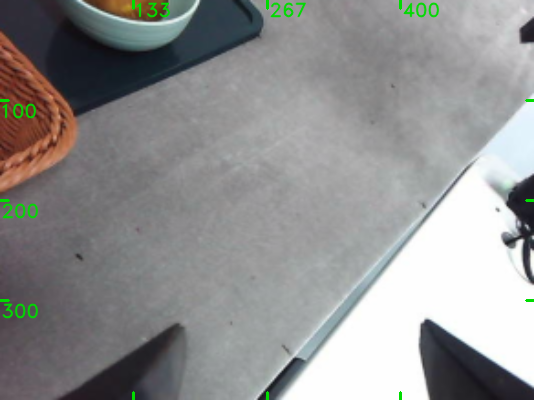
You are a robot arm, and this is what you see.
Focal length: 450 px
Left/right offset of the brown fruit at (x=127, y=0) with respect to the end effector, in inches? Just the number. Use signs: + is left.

+5.6

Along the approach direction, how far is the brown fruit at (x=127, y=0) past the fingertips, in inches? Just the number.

11.9

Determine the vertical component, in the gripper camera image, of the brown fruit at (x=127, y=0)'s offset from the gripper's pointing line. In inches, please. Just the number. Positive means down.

-4.4

